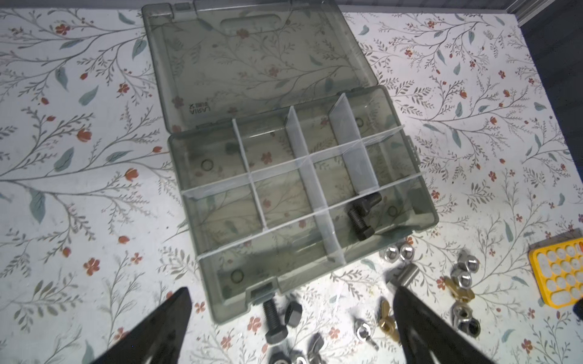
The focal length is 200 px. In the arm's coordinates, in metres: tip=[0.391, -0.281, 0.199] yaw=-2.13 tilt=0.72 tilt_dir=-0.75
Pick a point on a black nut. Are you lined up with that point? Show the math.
Black nut: at (292, 317)
Where the gripper would land if it went straight down: (266, 258)
Offset right in the image ≈ 0.030 m
Offset up in the image ≈ -0.061 m
Image right, in the arm's axes = (cos(yaw), sin(yaw)) = (cos(-2.13), sin(-2.13)) = (-0.531, -0.848)
Image up, in the arm's axes = (-sin(yaw), cos(yaw)) = (0.848, -0.531)
Move = offset right × image right + offset up × image up = 0.030 × (-0.531, -0.848) + (-0.061) × (0.848, -0.531) = (-0.068, 0.007) m
New position = tip + move = (0.391, -0.281) + (-0.068, 0.007) = (0.323, -0.274) m
Length of the move = √((-0.068)² + 0.007²) = 0.068 m
Lined up (within 0.02 m)? 0.068 ≥ 0.02, so no
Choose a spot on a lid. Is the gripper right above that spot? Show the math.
Lid: at (246, 58)
Where the gripper would land if it went straight down: (266, 258)
Offset right in the image ≈ -0.039 m
Offset up in the image ≈ 0.277 m
Image right, in the arm's axes = (cos(yaw), sin(yaw)) = (cos(-2.13), sin(-2.13)) = (-0.531, -0.848)
Image up, in the arm's axes = (-sin(yaw), cos(yaw)) = (0.848, -0.531)
Move = offset right × image right + offset up × image up = -0.039 × (-0.531, -0.848) + 0.277 × (0.848, -0.531) = (0.256, -0.114) m
New position = tip + move = (0.391, -0.281) + (0.256, -0.114) = (0.647, -0.395) m
Length of the move = √(0.256² + (-0.114)²) = 0.280 m
Lined up (within 0.02 m)? 0.280 ≥ 0.02, so no
